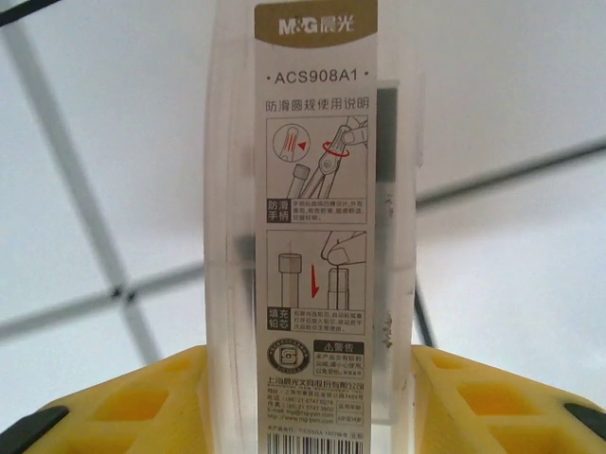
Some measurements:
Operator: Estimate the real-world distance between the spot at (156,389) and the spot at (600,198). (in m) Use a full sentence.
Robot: Measured point to point, the spot at (156,389) and the spot at (600,198) are 0.136 metres apart.
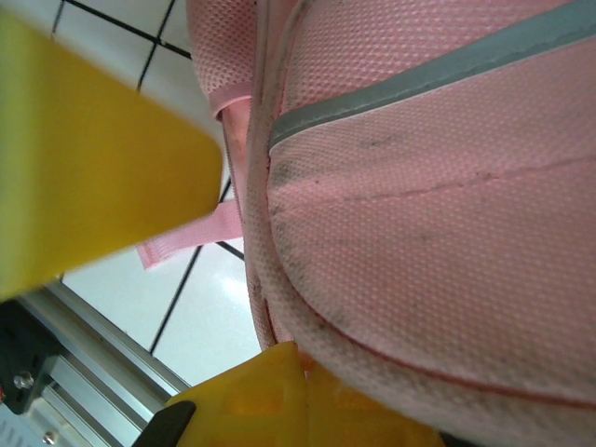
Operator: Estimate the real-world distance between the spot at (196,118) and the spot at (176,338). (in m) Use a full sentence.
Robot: Measured point to point, the spot at (196,118) and the spot at (176,338) are 0.151 metres apart.
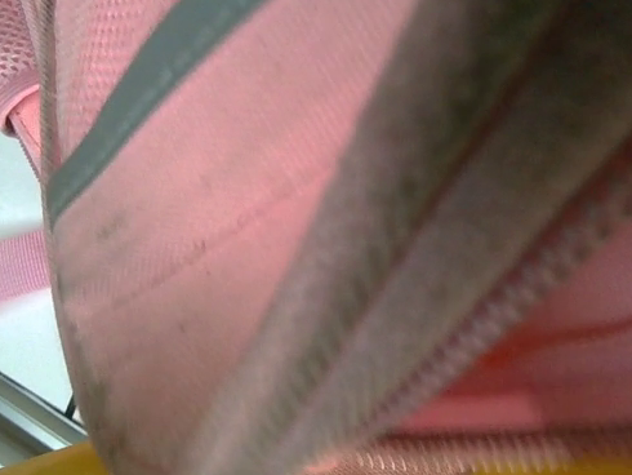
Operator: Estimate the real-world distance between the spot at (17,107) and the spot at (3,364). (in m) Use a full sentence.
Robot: Measured point to point, the spot at (17,107) and the spot at (3,364) are 0.113 metres apart.
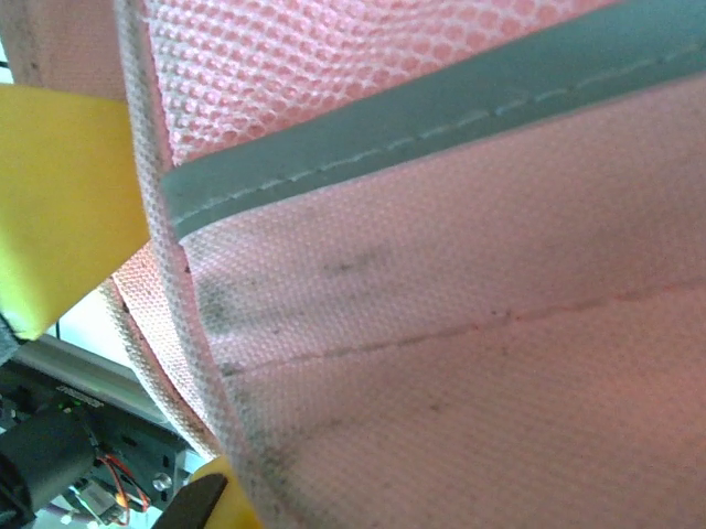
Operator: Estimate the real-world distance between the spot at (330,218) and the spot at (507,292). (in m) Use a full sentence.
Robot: Measured point to point, the spot at (330,218) and the spot at (507,292) are 0.033 metres apart.
